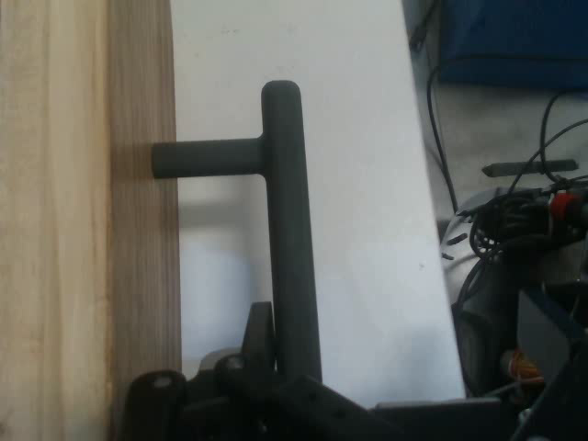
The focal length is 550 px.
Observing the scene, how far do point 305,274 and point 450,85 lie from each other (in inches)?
29.97

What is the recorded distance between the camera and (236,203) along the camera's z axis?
0.269 m

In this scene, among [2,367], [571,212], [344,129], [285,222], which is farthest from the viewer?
[571,212]

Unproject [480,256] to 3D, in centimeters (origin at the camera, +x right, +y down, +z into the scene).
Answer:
(22.7, 4.5, 68.2)

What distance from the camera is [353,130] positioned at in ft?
0.911

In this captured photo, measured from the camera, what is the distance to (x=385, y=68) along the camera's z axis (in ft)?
0.934

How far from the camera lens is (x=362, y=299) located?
0.261 m

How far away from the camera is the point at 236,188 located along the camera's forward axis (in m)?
0.270

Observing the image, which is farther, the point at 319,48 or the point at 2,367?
the point at 319,48

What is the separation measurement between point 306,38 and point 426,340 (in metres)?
0.162

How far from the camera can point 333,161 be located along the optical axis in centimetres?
27.4

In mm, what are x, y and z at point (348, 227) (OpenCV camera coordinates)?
(26, 4, 268)

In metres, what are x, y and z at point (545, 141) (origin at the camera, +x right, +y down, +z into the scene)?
(0.379, -0.120, 0.849)

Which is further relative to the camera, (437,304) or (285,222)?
(437,304)

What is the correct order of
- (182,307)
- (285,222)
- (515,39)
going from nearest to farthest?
(285,222), (182,307), (515,39)

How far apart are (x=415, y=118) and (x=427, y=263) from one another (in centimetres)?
7.4

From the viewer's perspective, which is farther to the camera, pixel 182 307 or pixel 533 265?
pixel 533 265

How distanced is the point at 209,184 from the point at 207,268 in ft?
0.136

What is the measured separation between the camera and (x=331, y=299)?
260 millimetres

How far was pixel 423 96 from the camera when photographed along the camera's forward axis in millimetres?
863

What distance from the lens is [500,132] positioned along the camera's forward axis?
853mm

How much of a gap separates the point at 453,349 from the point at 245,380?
0.162 metres
